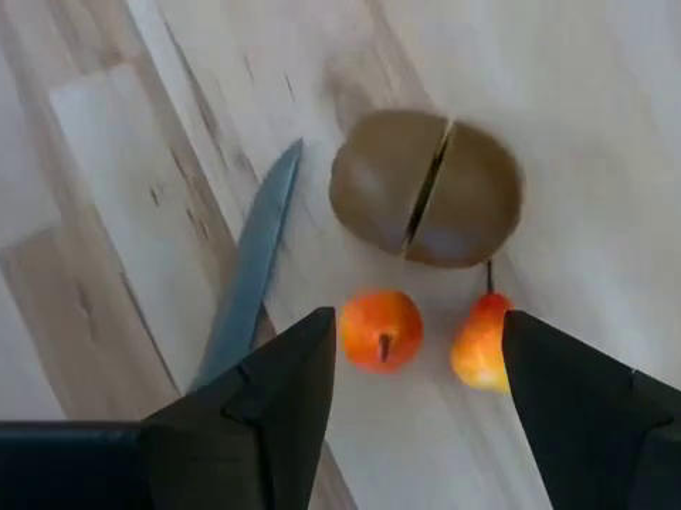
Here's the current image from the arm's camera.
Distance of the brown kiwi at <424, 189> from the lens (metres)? 0.142 m
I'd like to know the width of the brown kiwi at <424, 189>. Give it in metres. 0.064 m
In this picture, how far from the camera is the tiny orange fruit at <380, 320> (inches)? 6.2 in
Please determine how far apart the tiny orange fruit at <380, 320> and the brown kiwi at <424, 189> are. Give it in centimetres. 4.7 cm
